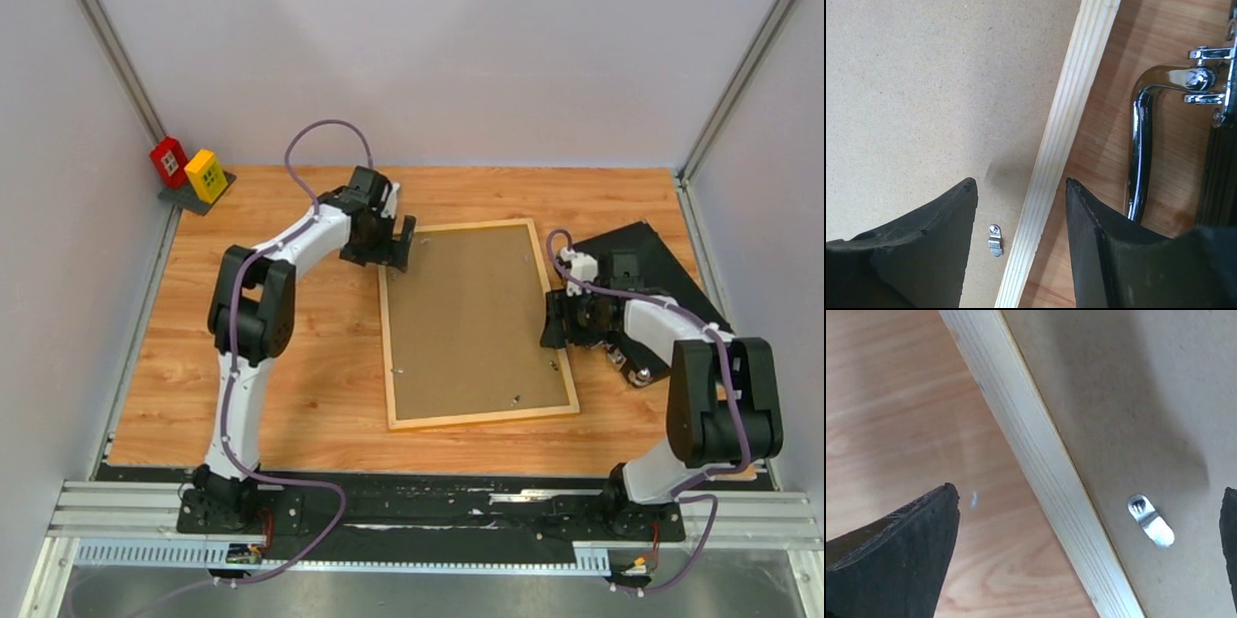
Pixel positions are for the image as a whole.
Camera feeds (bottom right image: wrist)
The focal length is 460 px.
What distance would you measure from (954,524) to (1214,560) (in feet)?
0.33

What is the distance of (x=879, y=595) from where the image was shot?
9.9cm

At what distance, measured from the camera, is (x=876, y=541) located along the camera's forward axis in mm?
101

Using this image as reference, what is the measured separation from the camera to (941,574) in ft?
0.46

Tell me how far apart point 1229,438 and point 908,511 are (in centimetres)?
10.6

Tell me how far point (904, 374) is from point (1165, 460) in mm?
90

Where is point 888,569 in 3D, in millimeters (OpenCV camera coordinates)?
(-30, 23, 103)

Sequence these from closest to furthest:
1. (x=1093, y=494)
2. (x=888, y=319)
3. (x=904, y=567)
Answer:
(x=904, y=567) → (x=888, y=319) → (x=1093, y=494)

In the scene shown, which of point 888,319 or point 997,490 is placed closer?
point 888,319

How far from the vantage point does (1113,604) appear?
18.4cm

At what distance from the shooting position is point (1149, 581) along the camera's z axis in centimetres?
17.8

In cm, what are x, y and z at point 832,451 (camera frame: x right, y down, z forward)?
(-6.3, -0.4, 15.6)

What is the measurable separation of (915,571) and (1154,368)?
3.57 inches

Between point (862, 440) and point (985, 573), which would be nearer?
point (862, 440)

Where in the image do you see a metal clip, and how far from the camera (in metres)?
(1150, 518), 0.164 metres

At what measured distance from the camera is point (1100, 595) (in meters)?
0.18

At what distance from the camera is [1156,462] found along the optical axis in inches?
6.11

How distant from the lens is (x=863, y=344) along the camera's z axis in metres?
0.14
